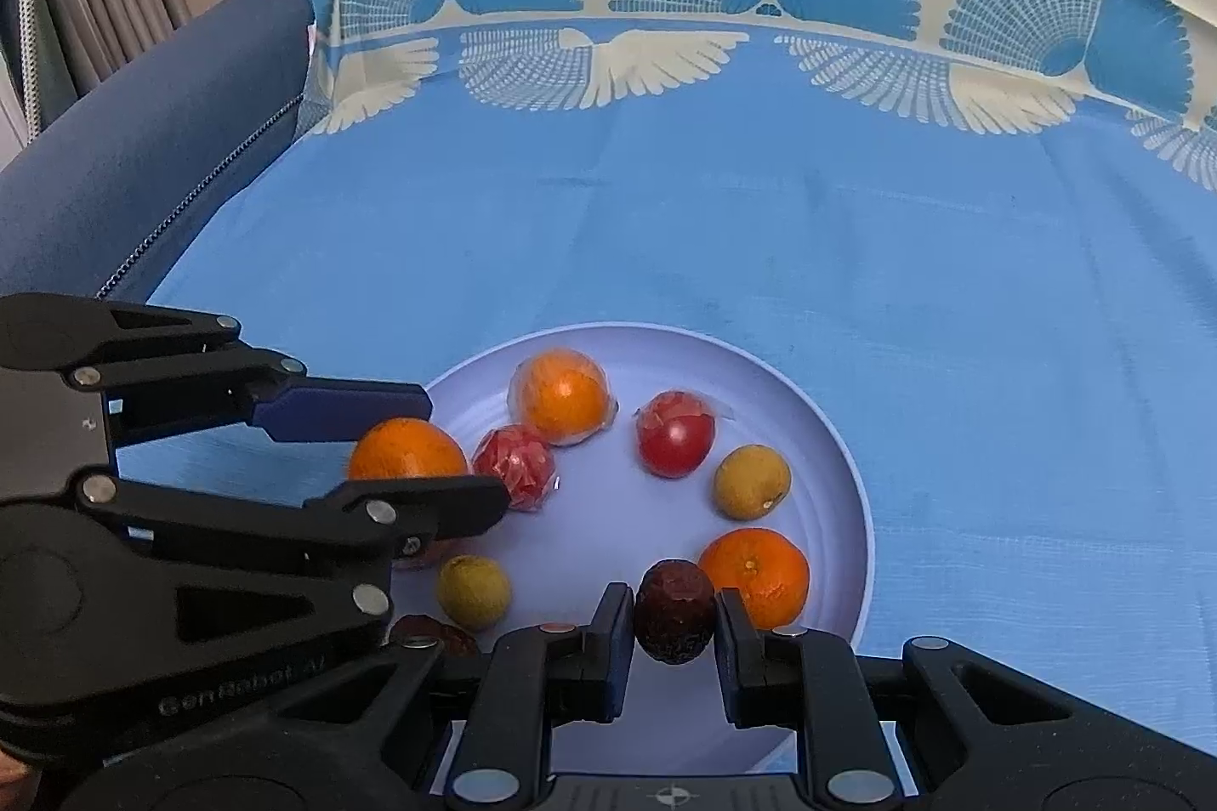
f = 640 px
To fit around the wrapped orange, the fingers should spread 4.1 cm.
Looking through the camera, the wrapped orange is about 23.8 cm away.
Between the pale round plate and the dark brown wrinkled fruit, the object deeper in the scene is the pale round plate.
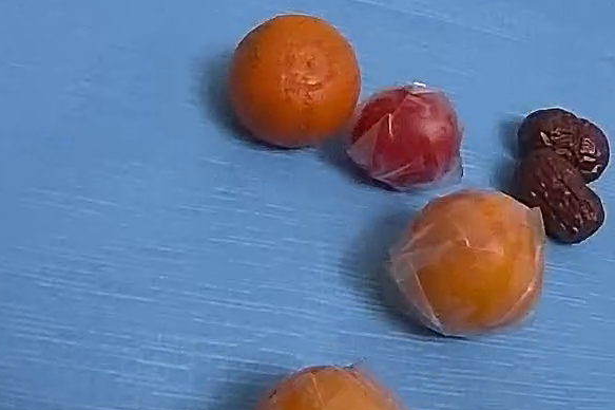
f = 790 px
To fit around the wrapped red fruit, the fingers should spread 3.3 cm.
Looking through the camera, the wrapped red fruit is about 21.8 cm away.
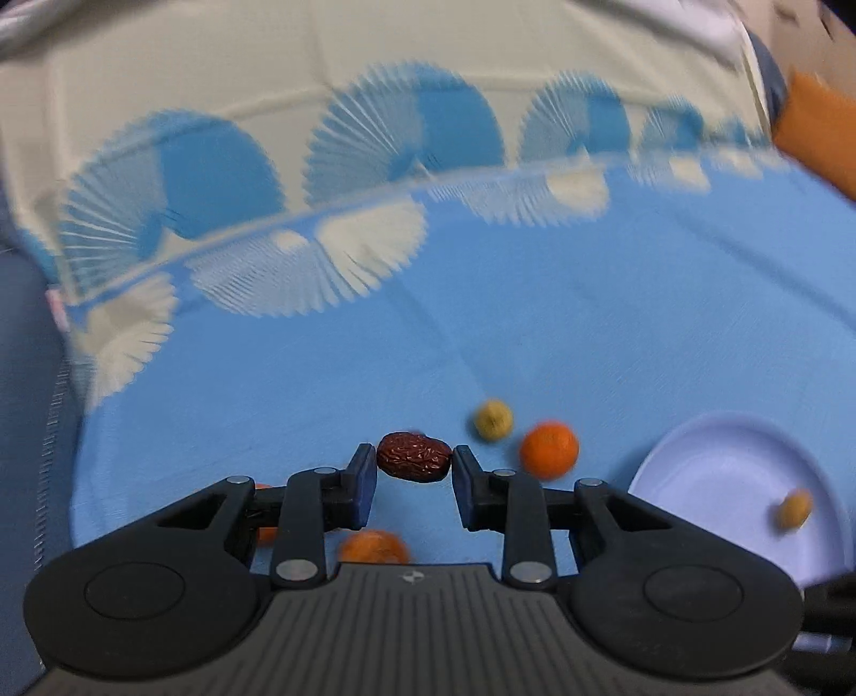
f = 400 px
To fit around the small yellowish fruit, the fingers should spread 2.7 cm.
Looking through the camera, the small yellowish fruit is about 24.9 cm away.
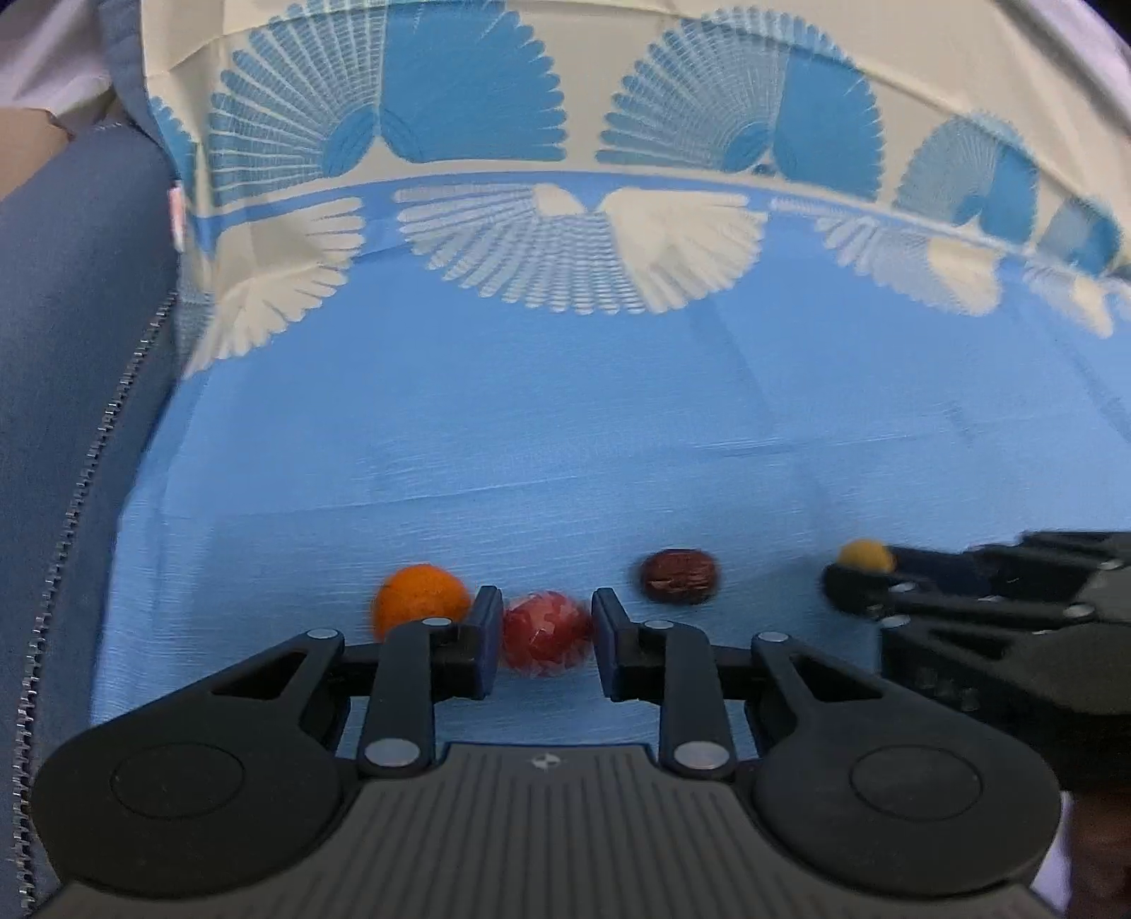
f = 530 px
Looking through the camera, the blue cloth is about 25.1 cm away.
